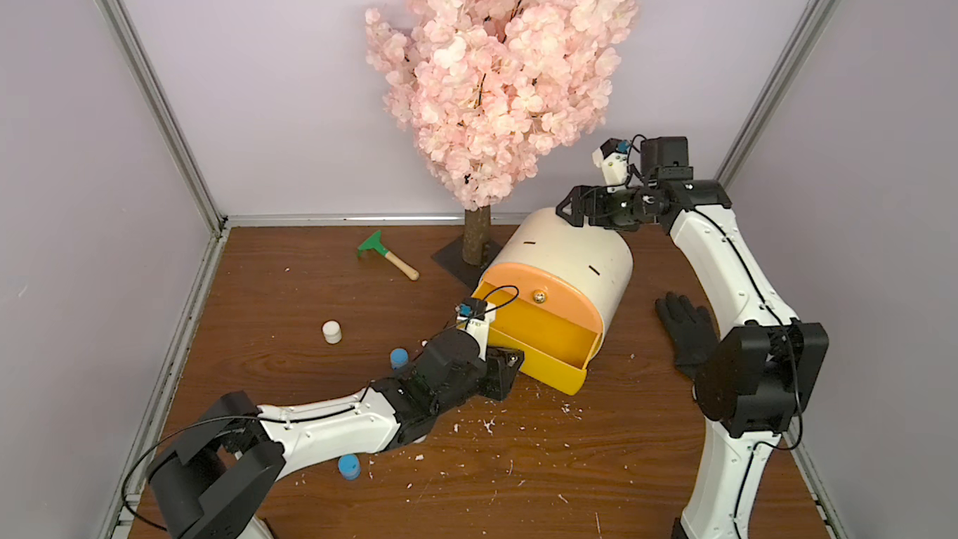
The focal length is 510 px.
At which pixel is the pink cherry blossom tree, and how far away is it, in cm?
(480, 98), 68.4 cm
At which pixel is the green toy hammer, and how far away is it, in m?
(376, 240), 1.150 m
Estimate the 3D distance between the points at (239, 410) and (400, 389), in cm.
23.0
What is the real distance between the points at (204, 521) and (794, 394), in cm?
59.6
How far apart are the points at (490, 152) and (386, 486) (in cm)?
56.7
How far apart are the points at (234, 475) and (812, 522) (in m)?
0.904
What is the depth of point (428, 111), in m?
0.698
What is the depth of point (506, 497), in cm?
83.0
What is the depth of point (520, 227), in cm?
95.1
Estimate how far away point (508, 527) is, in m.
0.806
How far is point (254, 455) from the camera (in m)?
0.448
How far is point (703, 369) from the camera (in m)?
0.575
